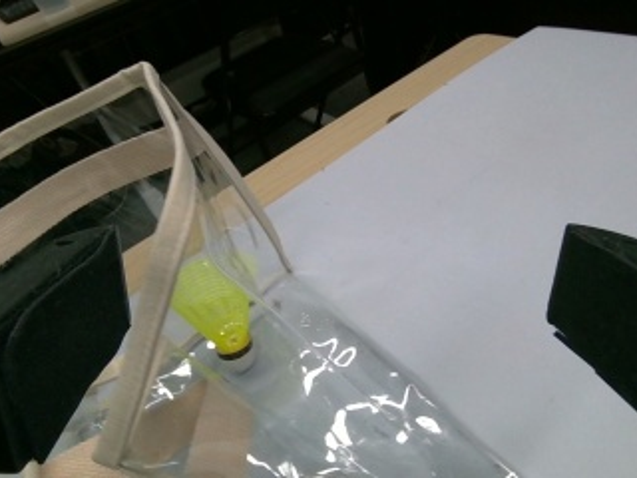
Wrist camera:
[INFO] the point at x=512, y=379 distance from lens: 269 mm
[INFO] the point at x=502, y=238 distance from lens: 351 mm
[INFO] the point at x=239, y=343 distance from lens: 298 mm
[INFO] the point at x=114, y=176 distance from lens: 265 mm
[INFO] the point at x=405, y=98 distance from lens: 588 mm
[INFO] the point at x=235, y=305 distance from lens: 297 mm
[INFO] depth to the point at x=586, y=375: 262 mm
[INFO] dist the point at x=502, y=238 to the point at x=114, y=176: 291 mm
